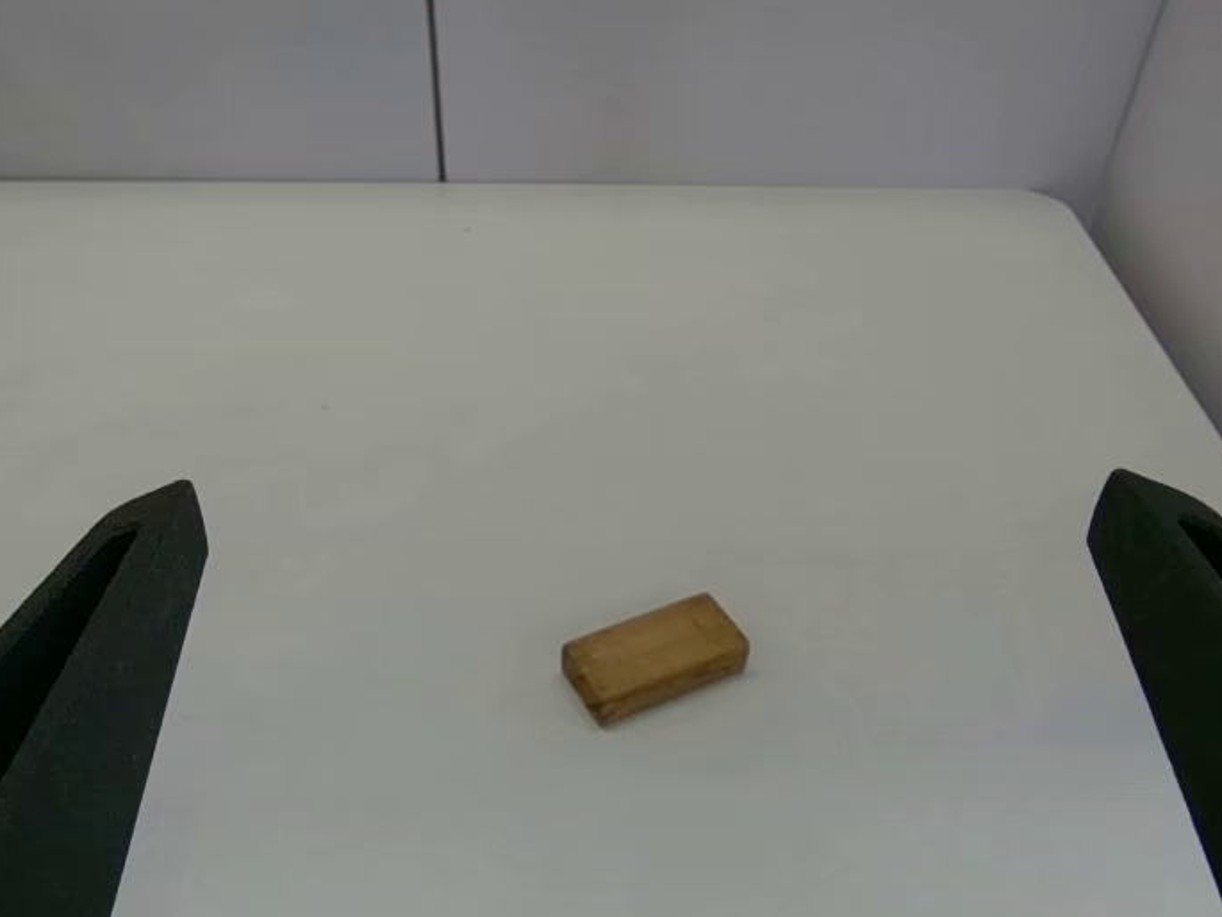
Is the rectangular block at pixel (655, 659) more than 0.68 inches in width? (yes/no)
yes
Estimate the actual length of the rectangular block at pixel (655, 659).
Looks like 6.3 centimeters.
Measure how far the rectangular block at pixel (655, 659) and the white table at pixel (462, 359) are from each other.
Roughly 24.1 centimeters in a straight line.
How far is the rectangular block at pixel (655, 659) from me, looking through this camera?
Roughly 40.0 centimeters from the viewpoint.
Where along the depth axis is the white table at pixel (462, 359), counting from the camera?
I'd say 58.3 centimeters.
